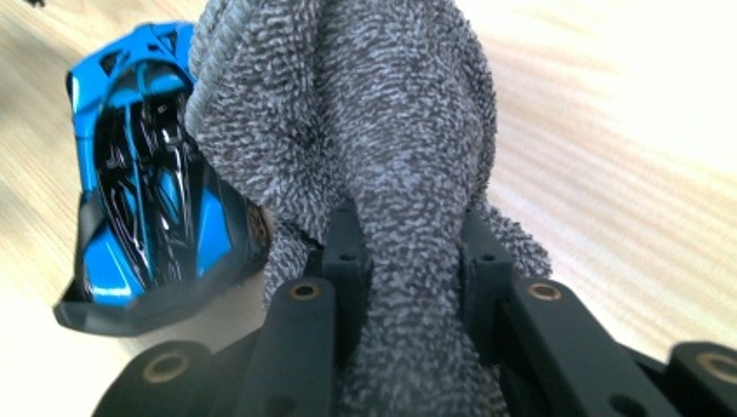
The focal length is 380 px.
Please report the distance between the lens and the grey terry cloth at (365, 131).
The grey terry cloth at (365, 131) sits about 7.5 cm away.
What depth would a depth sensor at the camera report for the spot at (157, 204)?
13.7 cm, roughly.
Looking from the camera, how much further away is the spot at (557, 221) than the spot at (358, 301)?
Estimated 8.9 cm.
